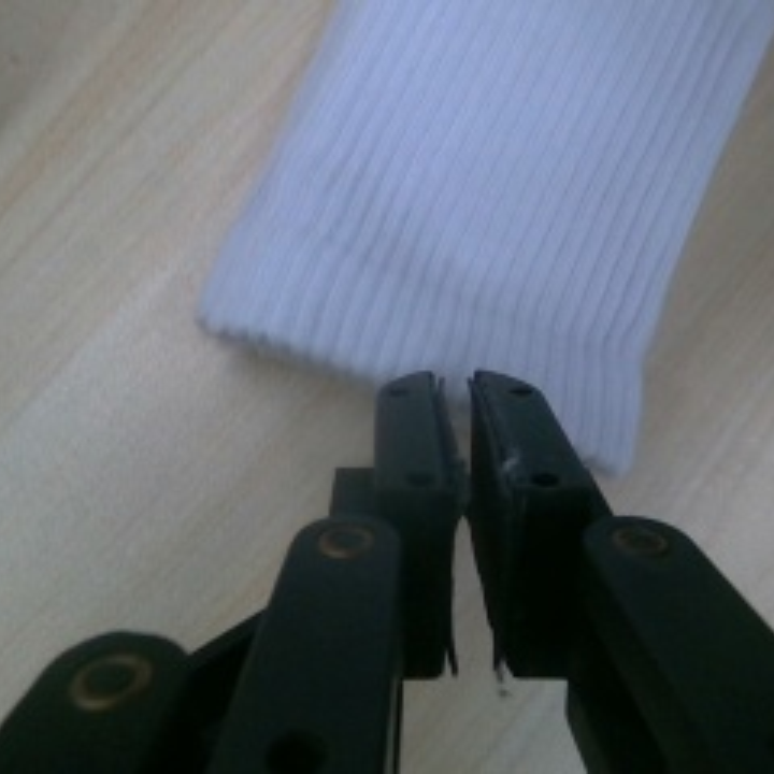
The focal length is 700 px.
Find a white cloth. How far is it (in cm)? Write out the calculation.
Location: (456, 240)
Edge pixels: (296, 101), (684, 232)
Apparent size = sqrt((684 - 296)^2 + (232 - 101)^2) = 410 px
True size ≈ 7.2 cm
Depth = focal length * true size / apparent size = 700 * 7.2 / 410 = 12.3 cm
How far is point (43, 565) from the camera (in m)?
0.12
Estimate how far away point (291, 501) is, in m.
0.13
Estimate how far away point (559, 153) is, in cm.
11.9
